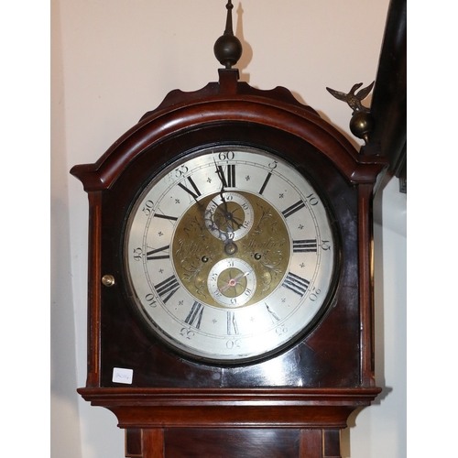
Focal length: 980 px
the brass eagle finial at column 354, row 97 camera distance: 1.6 metres
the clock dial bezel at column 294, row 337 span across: 0.3 metres
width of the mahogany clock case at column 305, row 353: 0.4 metres
